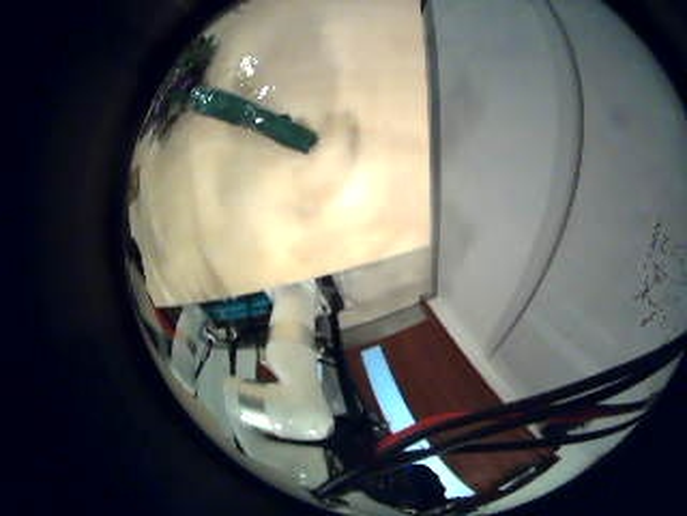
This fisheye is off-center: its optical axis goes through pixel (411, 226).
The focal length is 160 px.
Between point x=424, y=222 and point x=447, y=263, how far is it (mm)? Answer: 1010 mm.
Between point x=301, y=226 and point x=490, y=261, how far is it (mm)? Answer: 898 mm.
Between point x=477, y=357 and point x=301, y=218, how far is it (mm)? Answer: 1518 mm.
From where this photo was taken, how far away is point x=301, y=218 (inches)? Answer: 9.5 in.
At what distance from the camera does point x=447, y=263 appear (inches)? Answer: 50.6 in.
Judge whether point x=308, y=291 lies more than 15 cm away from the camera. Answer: Yes.
